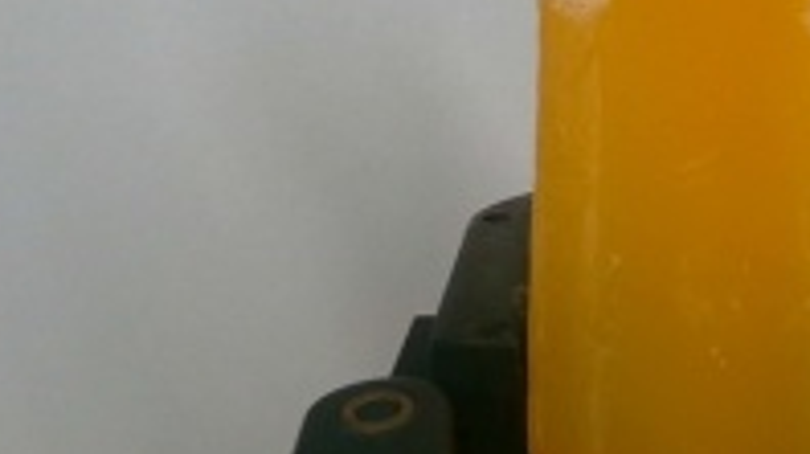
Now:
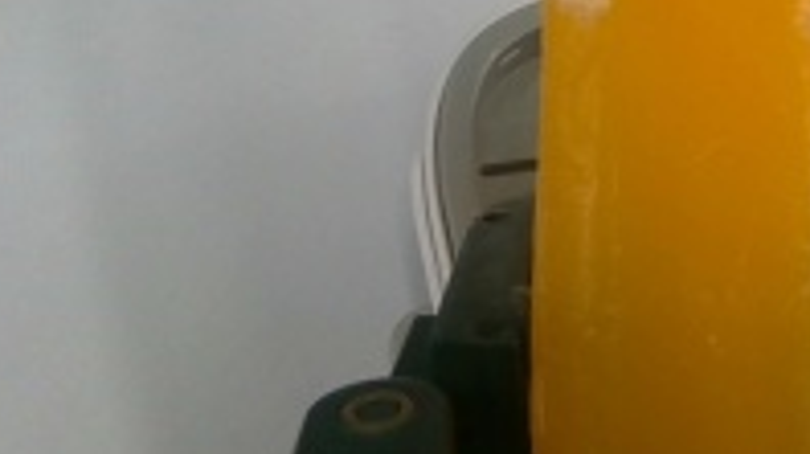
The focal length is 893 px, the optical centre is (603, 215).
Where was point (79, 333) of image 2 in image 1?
[358, 106]
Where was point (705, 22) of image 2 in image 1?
moved
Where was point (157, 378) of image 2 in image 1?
[433, 127]
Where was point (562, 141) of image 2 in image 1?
moved
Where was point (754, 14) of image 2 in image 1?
moved
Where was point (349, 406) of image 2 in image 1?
on the gripper
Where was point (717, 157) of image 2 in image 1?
moved
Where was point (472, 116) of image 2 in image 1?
out of view
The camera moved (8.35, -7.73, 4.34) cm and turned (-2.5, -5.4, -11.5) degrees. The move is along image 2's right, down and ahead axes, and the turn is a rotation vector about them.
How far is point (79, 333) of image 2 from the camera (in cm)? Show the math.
In image 1: (358, 106)
Lens distortion: small
Without the rotation = (358, 106) rotated by (2.5, 5.4, 11.5) degrees = (474, 31)
Parallax in x = 474 − 79 = 395 px
Pixels from centre = 474 − 603 = -129 px
Depth = (focal length × move right − pixels from centre × move ahead) / parallax = (893 × 8.35 − (-129) × 4.34) / 395 = (7456.55 − (-559.86)) / 395 = 8016.41 / 395 = 20.3 cm
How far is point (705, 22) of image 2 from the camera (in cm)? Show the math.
In image 1: it moved, so can't triangulate
Depth by eye ≈ 8.0 cm
